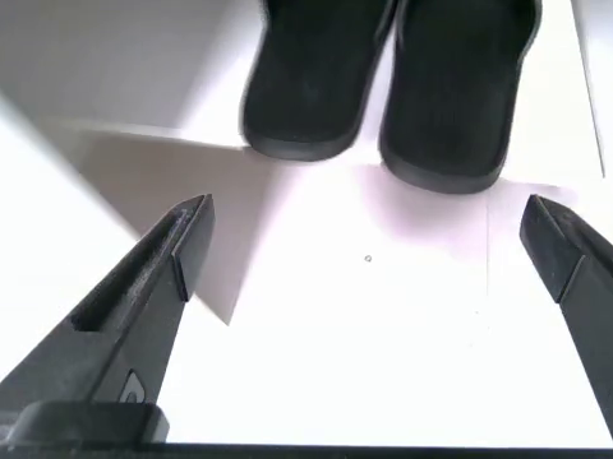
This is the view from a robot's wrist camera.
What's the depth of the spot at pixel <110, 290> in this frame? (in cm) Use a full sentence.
In camera coordinates, the spot at pixel <110, 290> has a depth of 8.8 centimetres.
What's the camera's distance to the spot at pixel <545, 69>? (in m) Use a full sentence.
The camera sees the spot at pixel <545, 69> at a depth of 0.265 metres.
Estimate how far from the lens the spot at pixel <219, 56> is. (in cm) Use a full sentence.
From where the picture was taken, the spot at pixel <219, 56> is about 30.2 centimetres away.
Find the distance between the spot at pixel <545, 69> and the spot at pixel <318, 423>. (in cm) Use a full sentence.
In the real scene, the spot at pixel <545, 69> and the spot at pixel <318, 423> are separated by 33.9 centimetres, point to point.
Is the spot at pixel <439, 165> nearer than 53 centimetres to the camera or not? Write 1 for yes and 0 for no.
1
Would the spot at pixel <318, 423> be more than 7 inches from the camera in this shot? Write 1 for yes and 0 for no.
1
